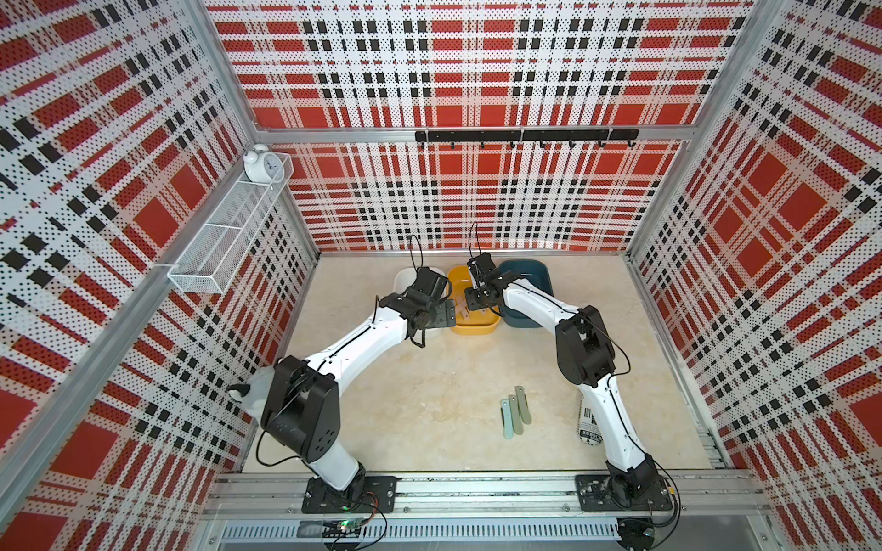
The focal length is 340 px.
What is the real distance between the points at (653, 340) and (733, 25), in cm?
78.7
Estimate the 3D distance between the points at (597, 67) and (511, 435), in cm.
91.4
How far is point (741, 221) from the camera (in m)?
0.799
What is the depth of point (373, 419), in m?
0.855
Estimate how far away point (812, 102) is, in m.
0.642
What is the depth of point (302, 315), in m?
1.078
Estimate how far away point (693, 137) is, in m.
0.914
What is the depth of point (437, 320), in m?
0.798
